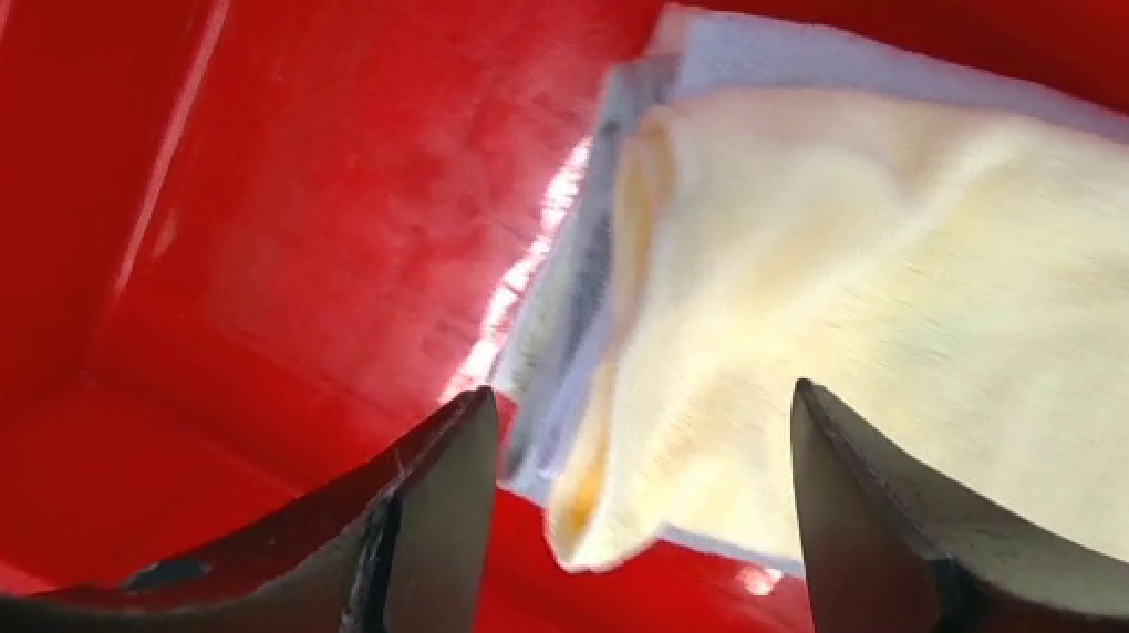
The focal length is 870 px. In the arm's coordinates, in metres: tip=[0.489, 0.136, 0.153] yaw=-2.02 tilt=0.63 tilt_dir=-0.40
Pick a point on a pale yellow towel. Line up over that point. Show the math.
Pale yellow towel: at (1092, 326)
Spot straight below the gripper: (651, 320)
Error right in the image ≈ 0.102 m
Error up in the image ≈ -0.001 m
Image right, in the arm's axes = (cos(yaw), sin(yaw)) = (cos(-2.02), sin(-2.02)) = (-0.434, -0.901)
Image up, in the arm's axes = (-sin(yaw), cos(yaw)) = (0.901, -0.434)
Move = error right * image right + error up * image up = 0.102 * (-0.434, -0.901) + (-0.001) * (0.901, -0.434) = (-0.045, -0.091) m
New position = tip + move = (0.489, 0.136) + (-0.045, -0.091) = (0.444, 0.045) m
Distance to move = sqrt((-0.045)^2 + (-0.091)^2) = 0.102 m
Lined up before the move (within 0.02 m)? 0.102 >= 0.02, so no
